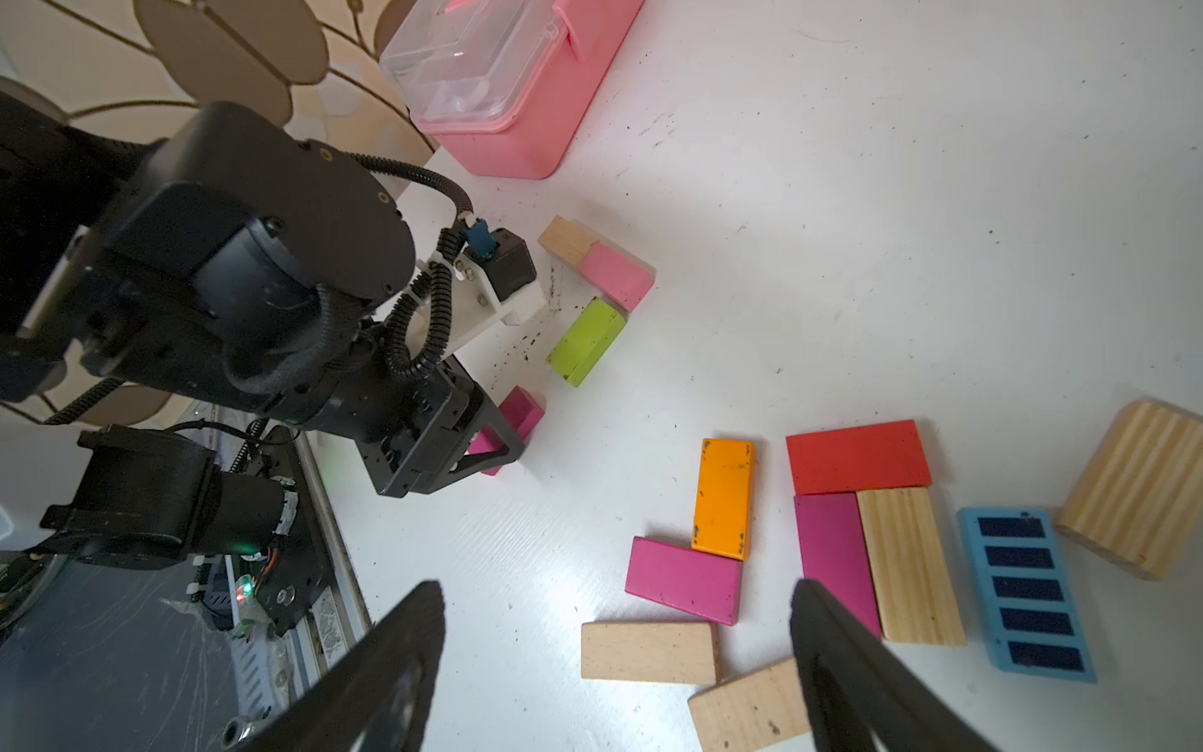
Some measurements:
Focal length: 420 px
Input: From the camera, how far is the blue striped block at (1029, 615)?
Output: Roughly 0.168 m.
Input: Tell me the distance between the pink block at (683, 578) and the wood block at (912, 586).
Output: Roughly 0.104 m.
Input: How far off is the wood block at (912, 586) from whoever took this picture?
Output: Roughly 0.186 m.
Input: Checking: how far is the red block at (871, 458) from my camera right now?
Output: Roughly 0.208 m.
